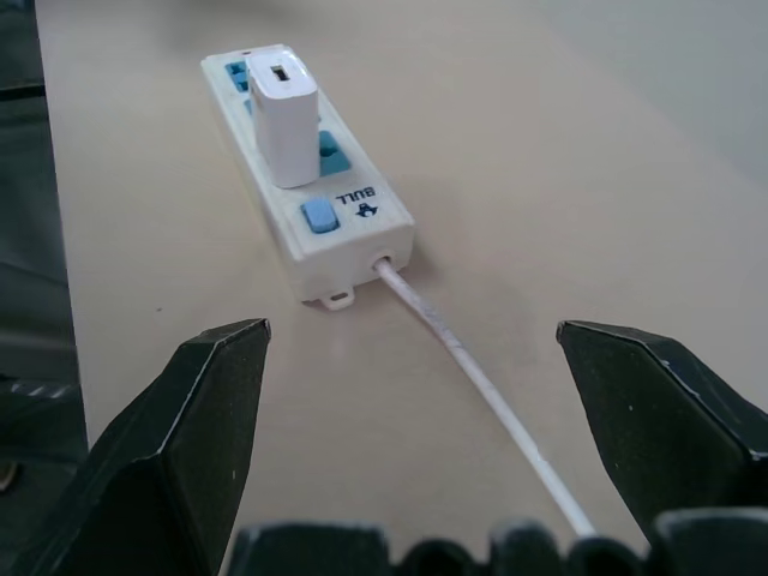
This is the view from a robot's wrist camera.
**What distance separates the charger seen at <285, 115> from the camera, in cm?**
~18.8 cm.

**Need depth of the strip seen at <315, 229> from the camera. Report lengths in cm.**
~19.9 cm.

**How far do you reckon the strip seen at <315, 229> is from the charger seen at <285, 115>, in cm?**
~4.7 cm.

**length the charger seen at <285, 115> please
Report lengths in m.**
~0.060 m.

